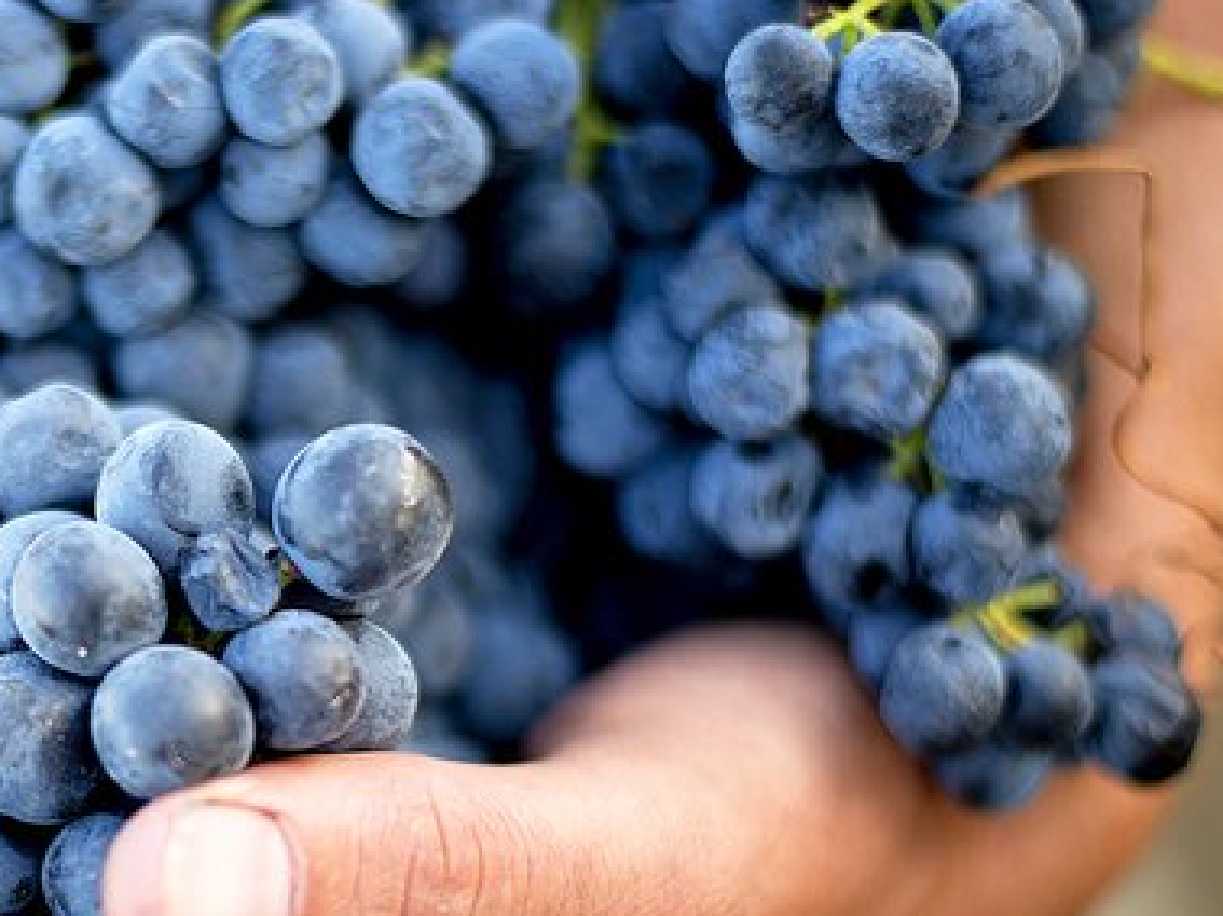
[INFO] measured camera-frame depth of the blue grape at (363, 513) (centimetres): 25
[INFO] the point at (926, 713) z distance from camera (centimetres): 30
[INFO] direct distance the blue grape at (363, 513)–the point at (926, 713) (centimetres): 8
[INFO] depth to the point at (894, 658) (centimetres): 31
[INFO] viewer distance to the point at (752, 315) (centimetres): 30
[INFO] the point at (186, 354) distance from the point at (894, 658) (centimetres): 8
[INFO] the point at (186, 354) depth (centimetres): 29
